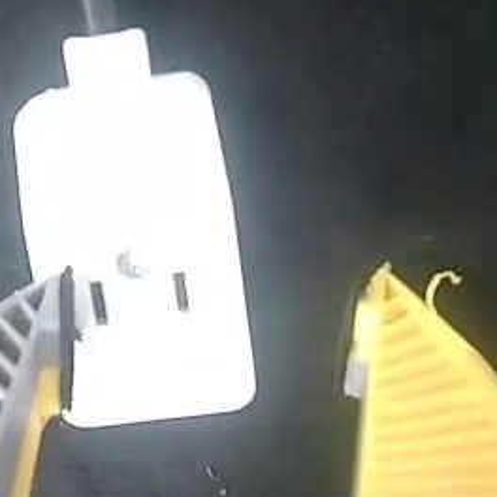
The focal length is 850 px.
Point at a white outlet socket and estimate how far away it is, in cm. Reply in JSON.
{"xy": [128, 232], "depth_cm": 12.6}
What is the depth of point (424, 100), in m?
0.138
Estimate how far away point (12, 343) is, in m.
0.110
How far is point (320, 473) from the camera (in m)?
0.154
